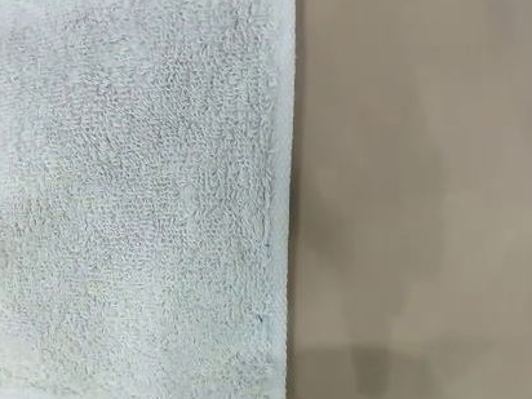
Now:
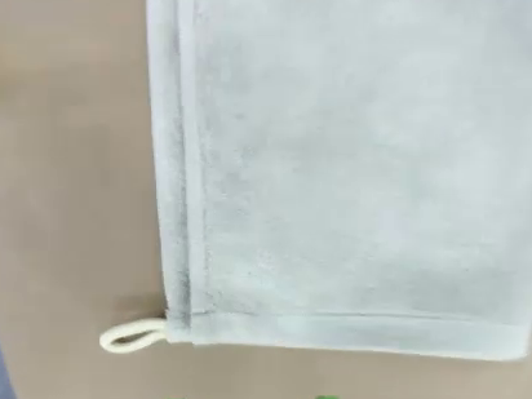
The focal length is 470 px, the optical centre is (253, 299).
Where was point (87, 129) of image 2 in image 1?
out of view
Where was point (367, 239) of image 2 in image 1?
out of view
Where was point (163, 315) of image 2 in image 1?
out of view
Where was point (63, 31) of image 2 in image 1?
out of view
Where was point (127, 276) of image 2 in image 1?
out of view
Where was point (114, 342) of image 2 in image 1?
out of view
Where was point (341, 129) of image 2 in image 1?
out of view
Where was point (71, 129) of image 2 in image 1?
out of view
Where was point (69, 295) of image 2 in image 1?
out of view
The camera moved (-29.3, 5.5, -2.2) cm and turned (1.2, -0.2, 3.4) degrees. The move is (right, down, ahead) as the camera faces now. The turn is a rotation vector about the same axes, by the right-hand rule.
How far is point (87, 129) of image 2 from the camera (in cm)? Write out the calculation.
Same point in image 1: out of view, so can't triangulate
Depth by eye ≈ 19.5 cm
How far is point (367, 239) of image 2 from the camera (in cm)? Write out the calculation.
Same point in image 1: out of view, so can't triangulate
Depth by eye ≈ 20.3 cm
